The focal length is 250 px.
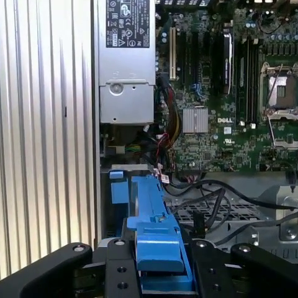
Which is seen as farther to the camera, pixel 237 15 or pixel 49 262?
pixel 237 15

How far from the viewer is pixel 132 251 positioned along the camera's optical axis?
0.324 ft

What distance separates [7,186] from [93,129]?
278 mm

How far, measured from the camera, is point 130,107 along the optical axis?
0.291 metres

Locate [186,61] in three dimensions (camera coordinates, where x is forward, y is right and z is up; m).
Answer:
(0.440, 0.066, 0.155)

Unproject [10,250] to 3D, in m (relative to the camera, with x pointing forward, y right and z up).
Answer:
(0.454, -0.269, -0.197)

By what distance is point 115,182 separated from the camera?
0.302 metres

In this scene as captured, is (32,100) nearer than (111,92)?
No

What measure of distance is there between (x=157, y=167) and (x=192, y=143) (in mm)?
96

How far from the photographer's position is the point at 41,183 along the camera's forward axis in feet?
1.495

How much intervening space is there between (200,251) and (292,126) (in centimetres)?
44.2

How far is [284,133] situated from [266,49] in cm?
15.3

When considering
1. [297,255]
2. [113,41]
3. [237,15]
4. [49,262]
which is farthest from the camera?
[237,15]

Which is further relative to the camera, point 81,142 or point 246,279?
point 81,142

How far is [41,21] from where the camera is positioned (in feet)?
1.419

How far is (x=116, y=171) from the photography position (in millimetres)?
302

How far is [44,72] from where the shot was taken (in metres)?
0.442

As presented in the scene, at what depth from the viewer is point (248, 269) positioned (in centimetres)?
9.9

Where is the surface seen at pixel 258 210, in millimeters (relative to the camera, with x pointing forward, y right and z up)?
(422, 183, -104)

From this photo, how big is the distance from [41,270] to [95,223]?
213mm

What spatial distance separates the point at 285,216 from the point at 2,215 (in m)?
0.492

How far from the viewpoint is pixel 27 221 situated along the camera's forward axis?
1.513ft

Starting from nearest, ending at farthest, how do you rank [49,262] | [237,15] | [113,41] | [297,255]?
[49,262] < [113,41] < [297,255] < [237,15]
